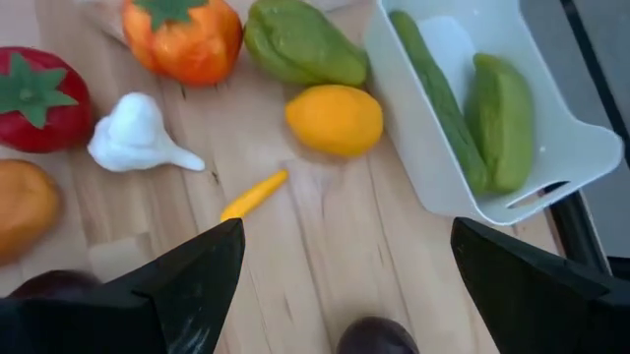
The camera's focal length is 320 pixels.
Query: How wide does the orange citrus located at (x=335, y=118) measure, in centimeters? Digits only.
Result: 5.3
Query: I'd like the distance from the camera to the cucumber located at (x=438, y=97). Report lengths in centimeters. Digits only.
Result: 25.8
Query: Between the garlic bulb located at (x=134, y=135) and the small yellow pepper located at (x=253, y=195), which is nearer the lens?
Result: garlic bulb
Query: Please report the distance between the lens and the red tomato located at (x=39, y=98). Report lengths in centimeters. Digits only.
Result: 19.3
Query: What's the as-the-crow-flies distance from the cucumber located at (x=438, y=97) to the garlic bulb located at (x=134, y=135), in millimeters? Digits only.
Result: 227
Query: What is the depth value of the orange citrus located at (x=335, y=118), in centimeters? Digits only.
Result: 23.6
